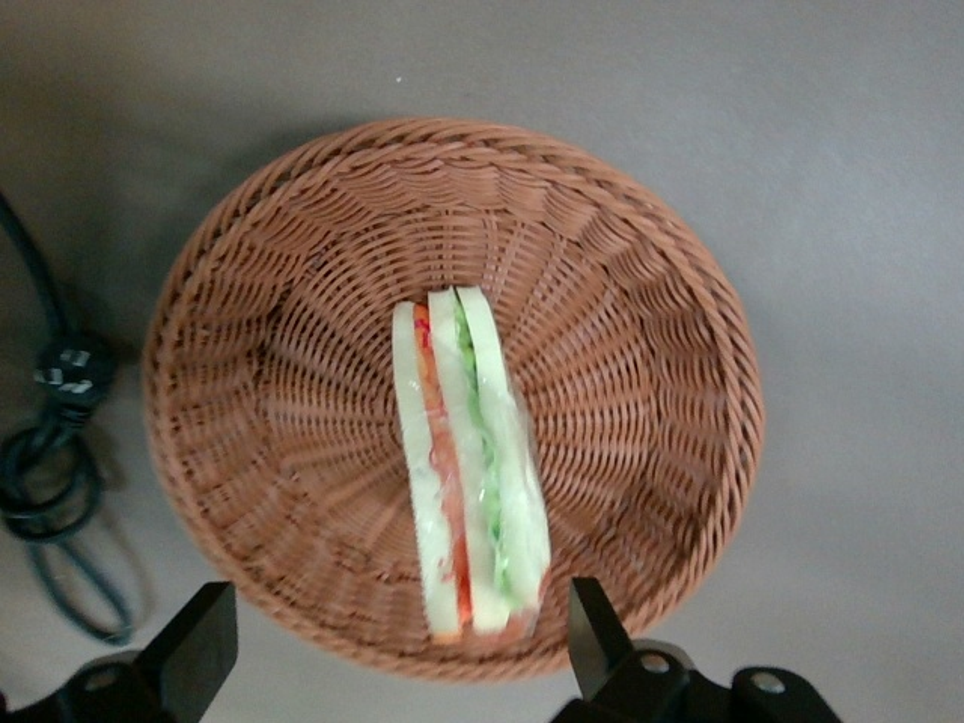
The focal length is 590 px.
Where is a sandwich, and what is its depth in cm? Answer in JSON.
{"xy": [466, 466], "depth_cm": 24.3}
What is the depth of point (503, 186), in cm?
25.6
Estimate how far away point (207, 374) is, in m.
0.294
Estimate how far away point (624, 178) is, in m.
0.234
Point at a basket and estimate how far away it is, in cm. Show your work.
Location: (631, 303)
Endpoints: (146, 399), (761, 399)
Size in pixels = 761 - 146 = 615 px
True size ≈ 28.9 cm
Distance = focal length × true size / size in pixels = 590 × 28.9 / 615 = 27.7 cm
